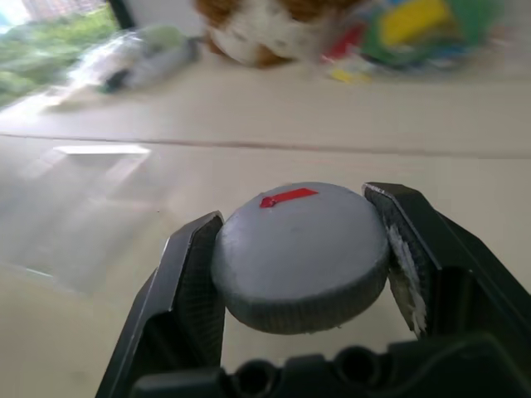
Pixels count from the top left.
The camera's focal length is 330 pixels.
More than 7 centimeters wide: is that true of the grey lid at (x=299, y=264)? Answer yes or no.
no
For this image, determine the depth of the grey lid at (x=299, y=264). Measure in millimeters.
72 millimeters
